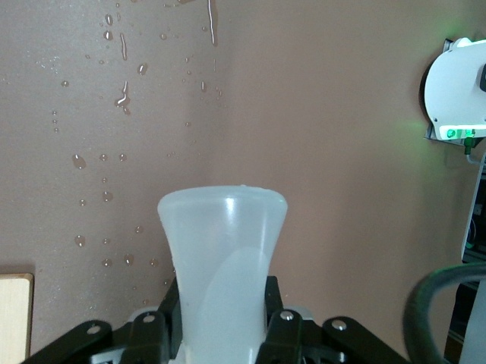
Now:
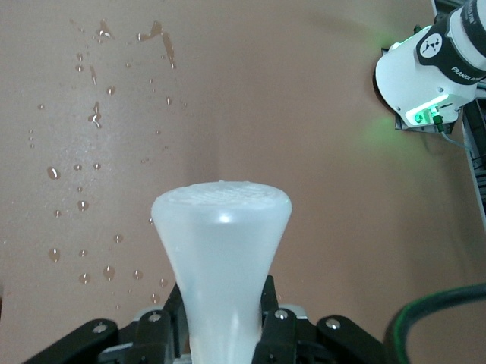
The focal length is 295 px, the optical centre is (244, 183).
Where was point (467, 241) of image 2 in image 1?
[445, 249]
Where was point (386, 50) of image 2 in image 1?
[450, 43]
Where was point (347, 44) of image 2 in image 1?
[410, 30]
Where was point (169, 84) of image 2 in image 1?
[207, 66]
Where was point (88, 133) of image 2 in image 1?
[115, 120]
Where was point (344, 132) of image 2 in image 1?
[373, 137]
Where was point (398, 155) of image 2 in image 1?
[416, 165]
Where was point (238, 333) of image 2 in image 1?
moved
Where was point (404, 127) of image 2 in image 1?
[433, 137]
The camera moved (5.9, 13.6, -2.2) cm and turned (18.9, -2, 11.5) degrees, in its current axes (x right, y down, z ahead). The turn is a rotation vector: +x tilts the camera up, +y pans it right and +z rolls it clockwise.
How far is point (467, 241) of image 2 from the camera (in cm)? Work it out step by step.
In image 1: (445, 249)
Lens distortion: small
Without the rotation = (445, 249) rotated by (-18.9, 2, -11.5) degrees = (507, 314)
Parallax in y = 314 - 241 = 73 px
Pixels from centre = 314 - 183 = 131 px
Depth = (focal length × move down - pixels from centre × move ahead) / parallax = (295 × 13.6 - 131 × (-2.2)) / 73 = (4012 - (-288.2)) / 73 = 4300.2 / 73 = 58.9 cm
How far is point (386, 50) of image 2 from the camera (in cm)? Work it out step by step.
In image 1: (450, 43)
Lens distortion: small
Without the rotation = (450, 43) rotated by (-18.9, 2, -11.5) degrees = (421, 113)
Parallax in y = 113 - 50 = 63 px
Pixels from centre = 113 - 183 = -70 px
Depth = (focal length × move down - pixels from centre × move ahead) / parallax = (295 × 13.6 - (-70) × (-2.2)) / 63 = (4012 - 154) / 63 = 3858 / 63 = 61.2 cm
